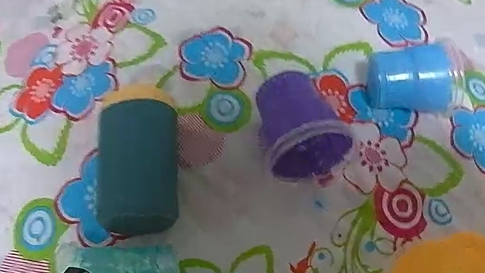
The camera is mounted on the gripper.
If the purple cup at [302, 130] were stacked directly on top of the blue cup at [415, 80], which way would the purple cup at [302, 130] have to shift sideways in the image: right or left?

Right.

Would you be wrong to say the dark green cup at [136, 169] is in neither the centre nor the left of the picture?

Yes.

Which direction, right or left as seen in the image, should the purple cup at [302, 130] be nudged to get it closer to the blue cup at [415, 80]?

Right.

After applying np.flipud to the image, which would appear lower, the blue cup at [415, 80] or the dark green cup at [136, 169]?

The blue cup.

